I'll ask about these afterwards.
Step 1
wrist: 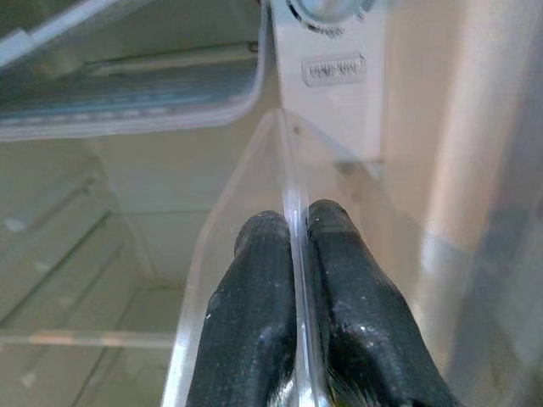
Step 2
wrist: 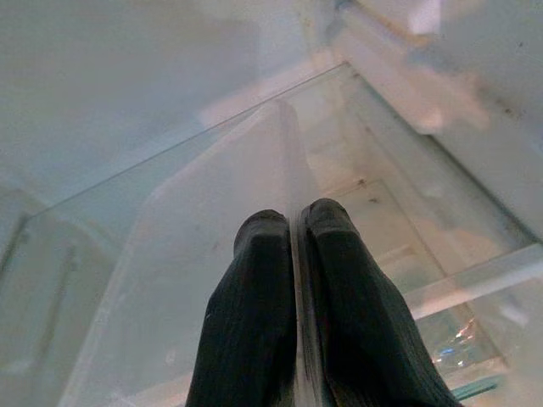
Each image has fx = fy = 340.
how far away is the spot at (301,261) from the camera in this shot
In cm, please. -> 7.7
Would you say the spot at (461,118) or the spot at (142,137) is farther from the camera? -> spot at (142,137)
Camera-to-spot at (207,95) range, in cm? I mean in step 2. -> 29.7
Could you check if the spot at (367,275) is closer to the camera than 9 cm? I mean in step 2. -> yes
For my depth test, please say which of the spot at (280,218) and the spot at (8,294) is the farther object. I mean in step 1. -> spot at (8,294)
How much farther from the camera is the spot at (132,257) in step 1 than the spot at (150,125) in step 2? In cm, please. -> 24.8
